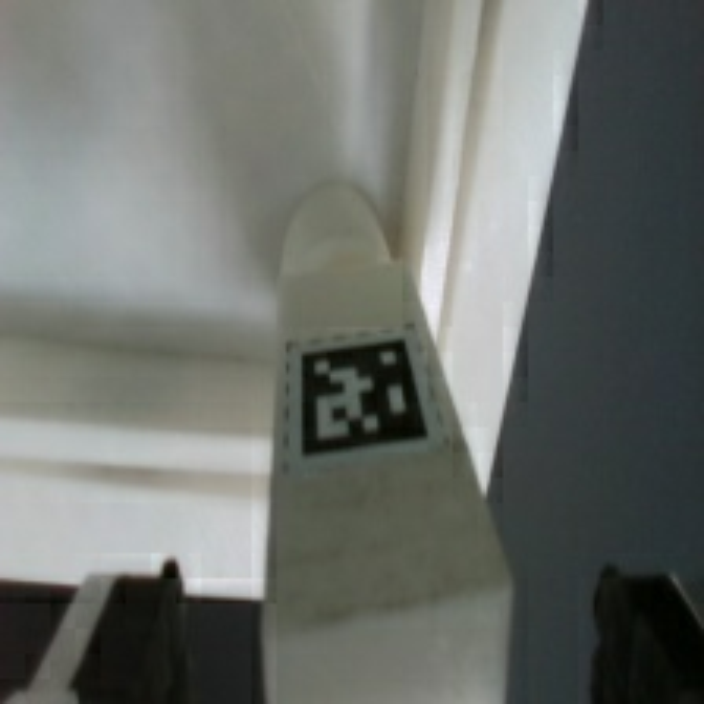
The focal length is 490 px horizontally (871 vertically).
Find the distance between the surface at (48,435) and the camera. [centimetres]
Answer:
12.7
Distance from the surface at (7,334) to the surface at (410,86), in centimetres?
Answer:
12.1
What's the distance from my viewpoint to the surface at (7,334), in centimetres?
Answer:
14.1
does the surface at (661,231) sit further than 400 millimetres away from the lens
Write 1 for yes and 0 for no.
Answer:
0
